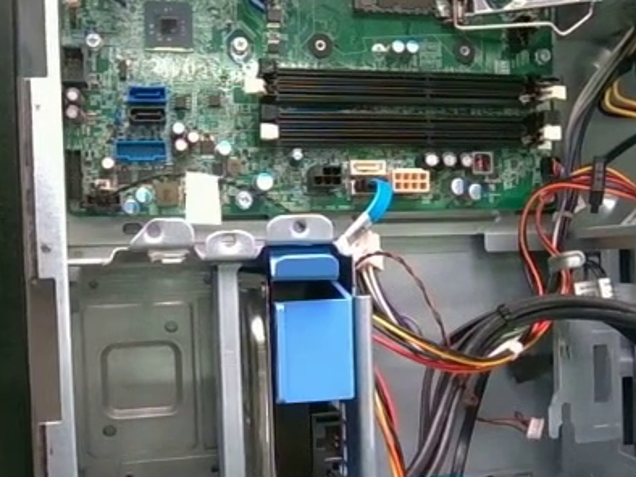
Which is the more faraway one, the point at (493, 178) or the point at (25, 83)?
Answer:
I think the point at (493, 178).
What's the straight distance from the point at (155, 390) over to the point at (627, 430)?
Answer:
Around 23.8 cm.
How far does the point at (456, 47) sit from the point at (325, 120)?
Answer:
My estimate is 8.2 cm.
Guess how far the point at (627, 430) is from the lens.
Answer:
32.3 cm or so.
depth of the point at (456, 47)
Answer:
33.6 cm or so.
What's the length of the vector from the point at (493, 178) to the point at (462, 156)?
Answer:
About 2.6 cm, straight-line.
